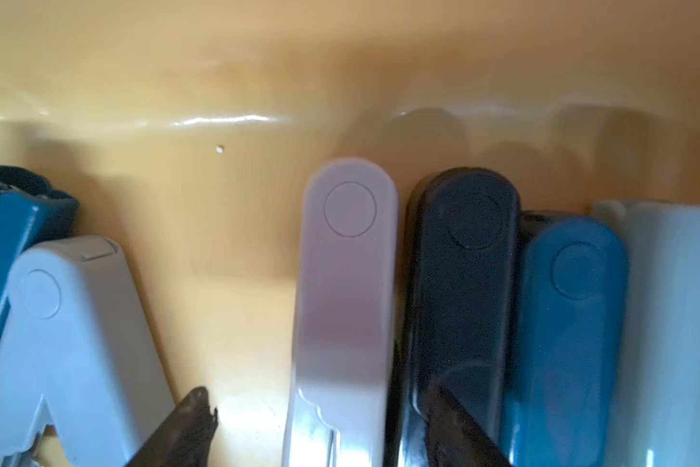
Query: would 2.6 cm of forward travel leave the gripper short of the shallow yellow plastic storage box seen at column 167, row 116
Answer yes or no.
Result: yes
Query: How far left or right of the fingertips is the shallow yellow plastic storage box? Reply in plain English.
Result: Something like 5.8 cm to the left.
